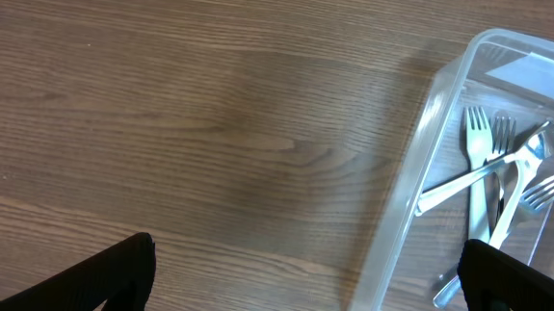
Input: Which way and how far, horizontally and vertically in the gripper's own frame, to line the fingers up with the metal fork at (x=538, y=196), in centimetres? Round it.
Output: Right: 24 centimeters, down: 13 centimeters.
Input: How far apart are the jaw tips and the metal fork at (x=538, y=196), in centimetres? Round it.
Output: 33 centimeters.
